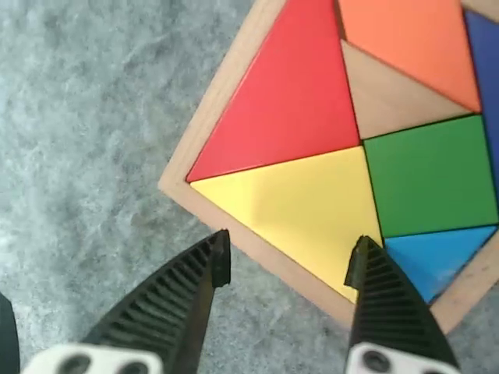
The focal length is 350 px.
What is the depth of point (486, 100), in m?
0.116
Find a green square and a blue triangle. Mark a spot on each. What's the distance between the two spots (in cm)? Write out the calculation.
Green square: pixel (433, 175), depth ~ 12.3 cm
Blue triangle: pixel (437, 252), depth ~ 12.6 cm
Offset across the image ~ 2.7 cm
Depth offset = 12.6 - 12.3 = 0.3 cm
Straight-line distance = sqrt(offset across the image**2 + depth offset**2) = sqrt(2.7**2 + 0.3**2) = 2.7 cm
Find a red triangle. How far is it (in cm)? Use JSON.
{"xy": [288, 102], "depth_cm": 13.7}
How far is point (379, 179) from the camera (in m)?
0.129
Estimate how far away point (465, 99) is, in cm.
11.8
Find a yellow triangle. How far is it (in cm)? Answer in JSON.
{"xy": [300, 206], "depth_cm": 14.2}
